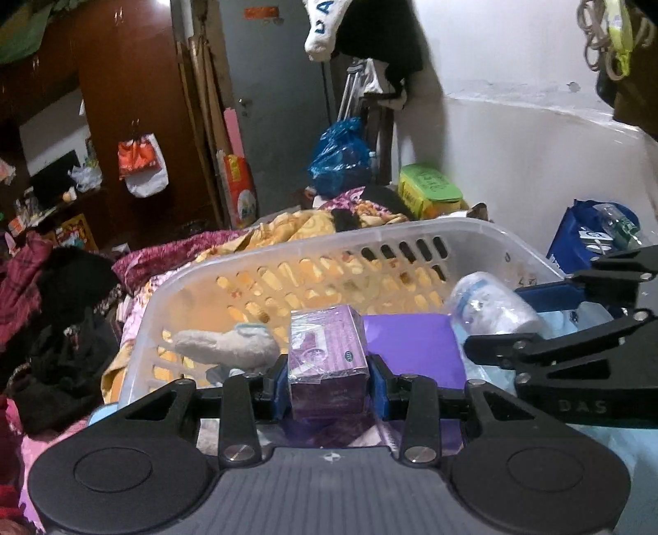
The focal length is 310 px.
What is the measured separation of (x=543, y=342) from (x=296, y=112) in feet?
8.289

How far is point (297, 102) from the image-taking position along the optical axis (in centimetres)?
210.1

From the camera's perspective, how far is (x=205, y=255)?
103.1 cm

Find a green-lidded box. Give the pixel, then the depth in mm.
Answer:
(432, 189), 1012 mm

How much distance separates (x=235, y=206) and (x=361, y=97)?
1.341 meters

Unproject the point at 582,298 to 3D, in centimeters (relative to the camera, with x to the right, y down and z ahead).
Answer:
(15.1, 0.4, 13.6)

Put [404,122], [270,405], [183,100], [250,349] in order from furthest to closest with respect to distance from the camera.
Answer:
[183,100] > [404,122] > [250,349] > [270,405]

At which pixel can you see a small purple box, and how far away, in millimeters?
(327, 362), 132 millimeters

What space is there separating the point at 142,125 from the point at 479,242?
7.332ft

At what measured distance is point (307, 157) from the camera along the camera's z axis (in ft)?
7.780

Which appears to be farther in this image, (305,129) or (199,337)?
(305,129)

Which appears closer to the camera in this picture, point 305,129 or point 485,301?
point 485,301

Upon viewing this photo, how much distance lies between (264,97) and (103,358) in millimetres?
2143

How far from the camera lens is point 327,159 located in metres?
1.363

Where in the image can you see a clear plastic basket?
(290,252)

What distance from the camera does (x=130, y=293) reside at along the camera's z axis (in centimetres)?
98.1

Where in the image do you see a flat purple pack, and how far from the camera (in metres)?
(411, 346), 0.197 metres

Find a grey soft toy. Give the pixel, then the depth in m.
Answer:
(226, 346), 0.161 m

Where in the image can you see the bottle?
[490, 305]

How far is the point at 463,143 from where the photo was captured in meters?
0.914

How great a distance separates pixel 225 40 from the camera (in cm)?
162.6

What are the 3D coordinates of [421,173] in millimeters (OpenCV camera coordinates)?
(359, -458, 1088)

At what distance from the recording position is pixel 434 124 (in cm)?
103.8
